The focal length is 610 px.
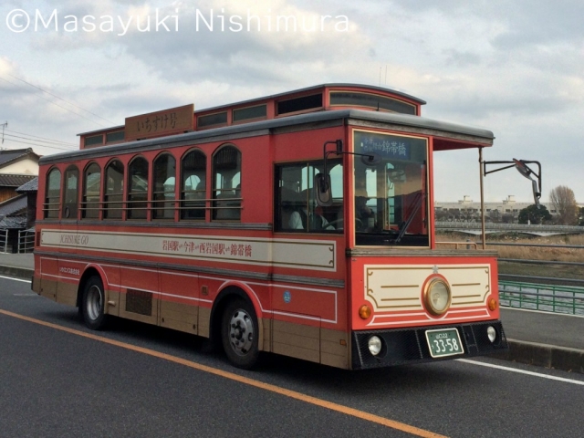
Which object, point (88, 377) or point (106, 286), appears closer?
point (88, 377)

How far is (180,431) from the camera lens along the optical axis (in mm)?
4676

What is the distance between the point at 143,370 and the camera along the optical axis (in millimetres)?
6660

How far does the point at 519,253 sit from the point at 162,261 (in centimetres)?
1457

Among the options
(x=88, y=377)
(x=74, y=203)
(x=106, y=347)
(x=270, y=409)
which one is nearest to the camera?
(x=270, y=409)

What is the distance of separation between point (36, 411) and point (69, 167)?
585 cm

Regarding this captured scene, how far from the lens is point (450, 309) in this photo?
6152 mm

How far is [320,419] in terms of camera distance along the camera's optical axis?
500 cm

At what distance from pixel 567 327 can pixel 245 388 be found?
5.37 metres

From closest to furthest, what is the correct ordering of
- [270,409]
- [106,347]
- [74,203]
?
[270,409]
[106,347]
[74,203]

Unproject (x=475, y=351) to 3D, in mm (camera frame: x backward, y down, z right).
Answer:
(-6227, 1350, 1870)

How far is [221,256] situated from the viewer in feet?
23.4

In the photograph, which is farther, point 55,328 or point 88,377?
point 55,328

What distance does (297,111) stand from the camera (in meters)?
6.73

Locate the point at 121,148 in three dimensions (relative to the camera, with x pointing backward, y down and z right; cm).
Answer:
(-898, -104, -250)

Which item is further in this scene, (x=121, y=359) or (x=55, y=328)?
(x=55, y=328)

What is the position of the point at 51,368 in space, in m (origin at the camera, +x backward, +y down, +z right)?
(-6.68, 1.63, -2.62)

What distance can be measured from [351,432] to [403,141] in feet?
9.71

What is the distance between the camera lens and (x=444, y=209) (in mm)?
7148

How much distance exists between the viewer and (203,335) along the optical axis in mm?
7332

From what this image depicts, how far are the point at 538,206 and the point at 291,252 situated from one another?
258 centimetres

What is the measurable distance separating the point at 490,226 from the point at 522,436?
17.8 feet

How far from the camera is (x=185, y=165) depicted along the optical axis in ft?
25.5
